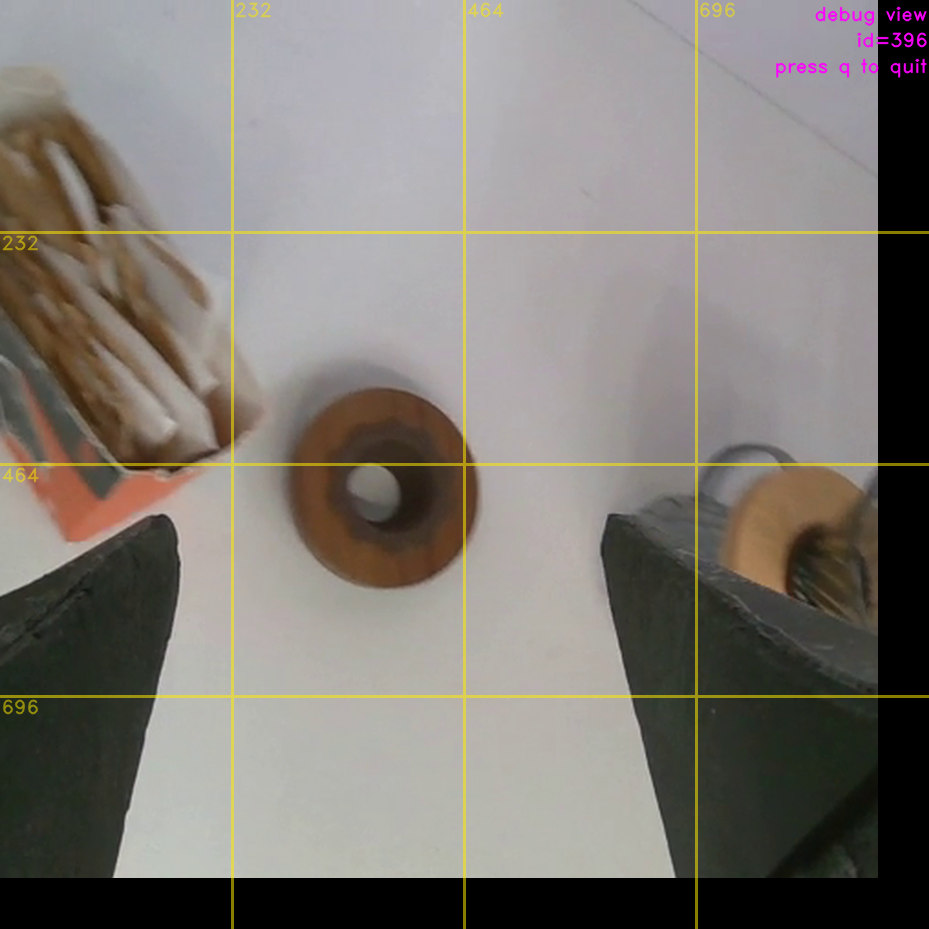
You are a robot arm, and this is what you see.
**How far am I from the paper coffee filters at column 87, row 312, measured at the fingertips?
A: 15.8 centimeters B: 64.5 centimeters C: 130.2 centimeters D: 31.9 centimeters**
A

